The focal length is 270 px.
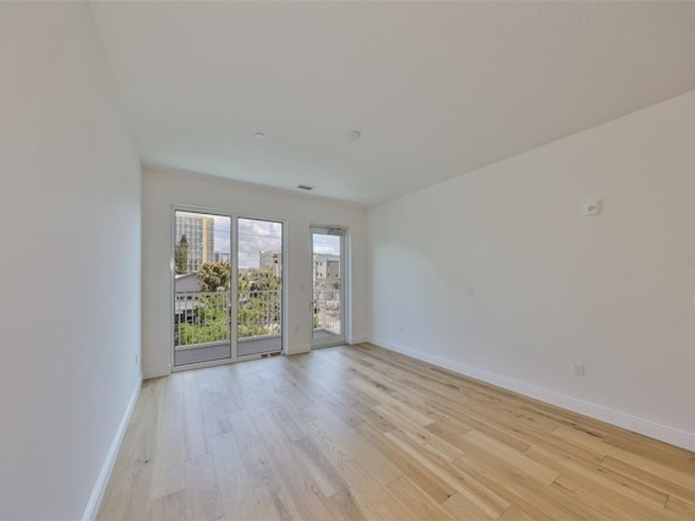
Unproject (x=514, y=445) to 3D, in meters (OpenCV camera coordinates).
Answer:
(1.26, 1.42, 2.17)

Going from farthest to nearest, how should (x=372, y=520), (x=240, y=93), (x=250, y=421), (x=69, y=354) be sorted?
(x=250, y=421) > (x=240, y=93) > (x=372, y=520) > (x=69, y=354)

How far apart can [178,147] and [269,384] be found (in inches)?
112

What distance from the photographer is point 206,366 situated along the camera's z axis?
12.1 ft

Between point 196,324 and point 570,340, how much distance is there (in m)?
4.49

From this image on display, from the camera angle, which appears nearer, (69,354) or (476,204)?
(69,354)

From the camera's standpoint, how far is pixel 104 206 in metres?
1.66

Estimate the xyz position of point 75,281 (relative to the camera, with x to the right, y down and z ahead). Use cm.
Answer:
(-131, 10, 121)

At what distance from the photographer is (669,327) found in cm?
230

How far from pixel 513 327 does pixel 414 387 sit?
1306 millimetres

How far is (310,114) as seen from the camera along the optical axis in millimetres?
2275

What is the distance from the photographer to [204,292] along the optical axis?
151 inches

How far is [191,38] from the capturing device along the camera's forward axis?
1.52 meters

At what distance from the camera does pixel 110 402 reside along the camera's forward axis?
178cm

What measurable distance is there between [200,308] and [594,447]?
4392mm

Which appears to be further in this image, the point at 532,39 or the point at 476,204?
the point at 476,204

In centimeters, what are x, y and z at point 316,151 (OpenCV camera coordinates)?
(-36, -119, 293)

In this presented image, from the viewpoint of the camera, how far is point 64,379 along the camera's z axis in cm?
109

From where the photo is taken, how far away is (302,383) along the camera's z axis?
3.22 meters

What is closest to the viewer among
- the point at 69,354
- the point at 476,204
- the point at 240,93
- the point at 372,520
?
the point at 69,354

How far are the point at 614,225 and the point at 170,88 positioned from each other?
3806 millimetres

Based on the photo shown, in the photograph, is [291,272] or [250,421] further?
[291,272]

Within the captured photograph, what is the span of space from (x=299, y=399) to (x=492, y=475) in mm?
1747
